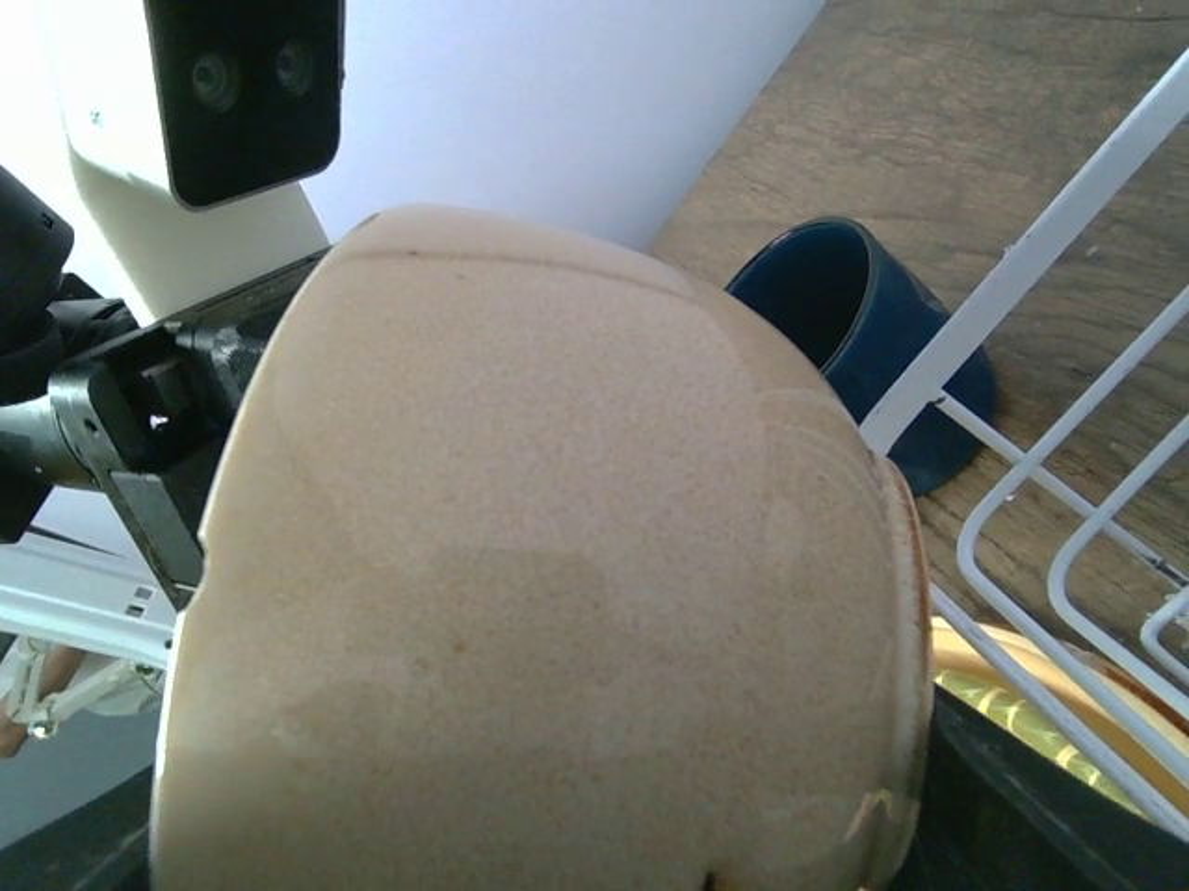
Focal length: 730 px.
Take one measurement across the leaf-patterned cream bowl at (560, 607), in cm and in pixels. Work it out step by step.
True size: about 6.7 cm
Edges: (209, 549), (920, 549)
Size in pixels = 920 - 209 = 711 px
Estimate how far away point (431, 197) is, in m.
0.628
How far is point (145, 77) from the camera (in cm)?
11.3
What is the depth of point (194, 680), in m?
0.051
